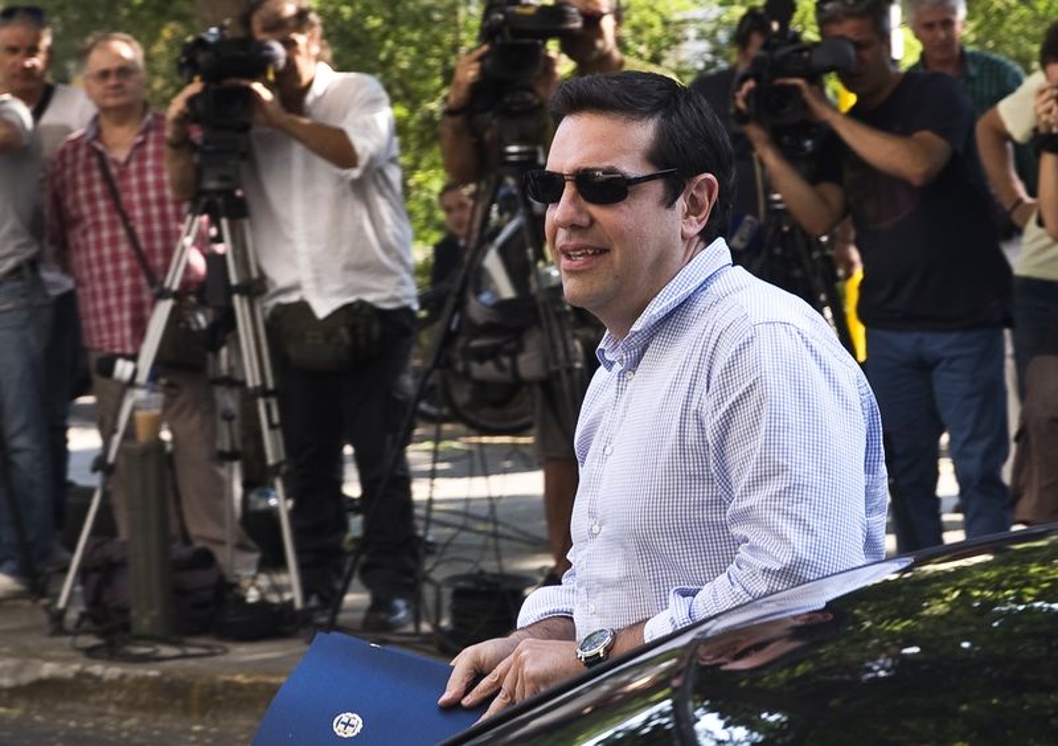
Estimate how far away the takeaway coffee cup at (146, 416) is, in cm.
711.3
